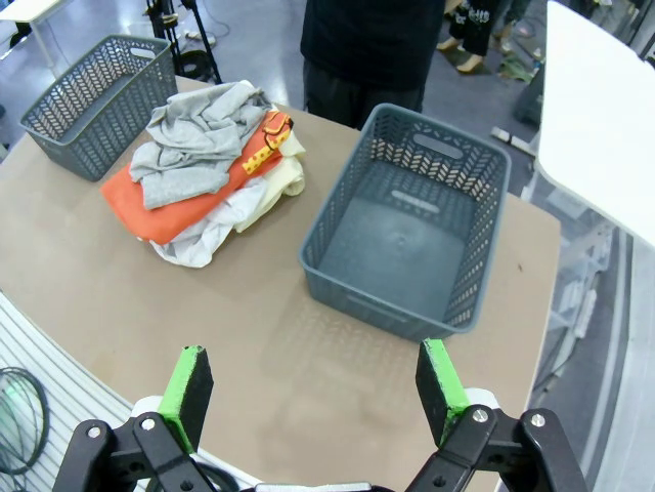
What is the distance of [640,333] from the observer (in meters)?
1.292

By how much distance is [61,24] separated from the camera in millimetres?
2456

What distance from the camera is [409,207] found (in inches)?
23.69

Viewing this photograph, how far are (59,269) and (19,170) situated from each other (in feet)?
1.080

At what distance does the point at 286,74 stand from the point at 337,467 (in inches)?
82.42

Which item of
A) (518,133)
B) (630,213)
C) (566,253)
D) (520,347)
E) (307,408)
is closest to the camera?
(307,408)

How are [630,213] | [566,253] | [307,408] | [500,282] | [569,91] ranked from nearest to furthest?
[307,408], [500,282], [630,213], [569,91], [566,253]

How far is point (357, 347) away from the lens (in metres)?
0.507

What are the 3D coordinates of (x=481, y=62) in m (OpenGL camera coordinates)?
(1.028, 1.287, -2.106)

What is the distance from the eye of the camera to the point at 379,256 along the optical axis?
563 millimetres

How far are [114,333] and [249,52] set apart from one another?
85.03 inches

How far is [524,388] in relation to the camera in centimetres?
48.4

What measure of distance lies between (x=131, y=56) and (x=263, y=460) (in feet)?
2.768

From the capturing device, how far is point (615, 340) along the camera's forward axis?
1388 millimetres

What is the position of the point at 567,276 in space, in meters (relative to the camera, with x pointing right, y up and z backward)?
(1.124, -0.098, -1.491)

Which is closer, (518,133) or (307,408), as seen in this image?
(307,408)

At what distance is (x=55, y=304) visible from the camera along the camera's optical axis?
1.660ft

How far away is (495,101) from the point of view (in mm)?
2044

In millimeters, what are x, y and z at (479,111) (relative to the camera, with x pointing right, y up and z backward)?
(907, 858, -1984)

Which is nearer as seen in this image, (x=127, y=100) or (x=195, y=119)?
(x=195, y=119)

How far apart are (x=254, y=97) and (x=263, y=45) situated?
2011 millimetres

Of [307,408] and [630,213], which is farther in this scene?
[630,213]

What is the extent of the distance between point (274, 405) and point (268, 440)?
49 mm
